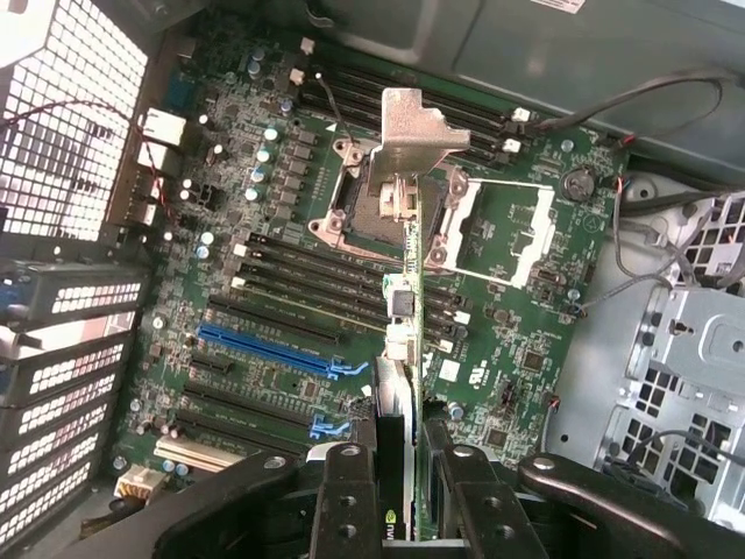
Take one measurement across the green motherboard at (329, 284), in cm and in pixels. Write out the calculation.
True size ~ 29.4 cm
Edges: (147, 231), (566, 353)
Size in pixels = sqrt((566 - 147)**2 + (353 - 231)**2) = 436 px
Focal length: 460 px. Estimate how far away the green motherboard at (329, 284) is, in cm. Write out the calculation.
Distance = focal length * true size / size in pixels = 460 * 29.4 / 436 = 31.0 cm
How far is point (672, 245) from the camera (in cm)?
32.8
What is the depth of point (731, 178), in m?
0.314
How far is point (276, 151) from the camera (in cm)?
30.3
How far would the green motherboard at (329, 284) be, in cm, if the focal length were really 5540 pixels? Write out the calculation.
Distance = focal length * true size / size in pixels = 5540 * 29.4 / 436 = 373.6 cm
